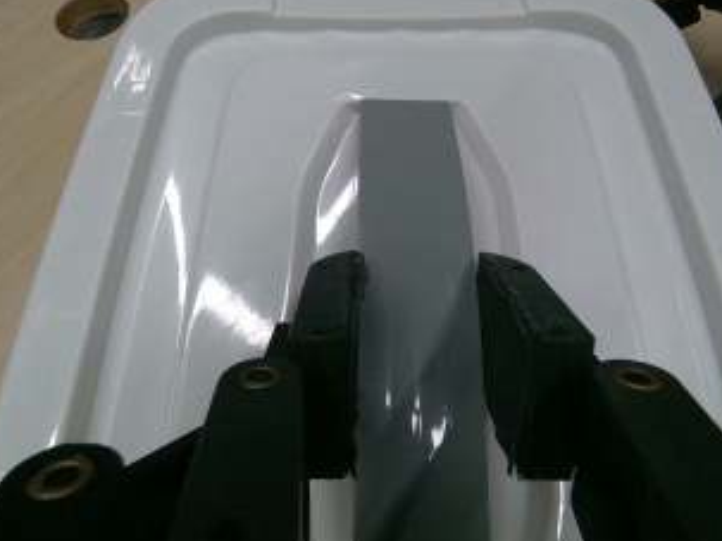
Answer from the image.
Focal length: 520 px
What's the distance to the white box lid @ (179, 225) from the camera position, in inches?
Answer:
4.7 in
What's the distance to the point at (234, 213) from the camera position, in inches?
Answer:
4.8 in
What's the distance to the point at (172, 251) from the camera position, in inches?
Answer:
4.5 in
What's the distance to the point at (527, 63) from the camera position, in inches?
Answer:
6.2 in
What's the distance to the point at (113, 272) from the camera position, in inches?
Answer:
4.2 in
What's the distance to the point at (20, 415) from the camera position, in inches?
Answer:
3.6 in
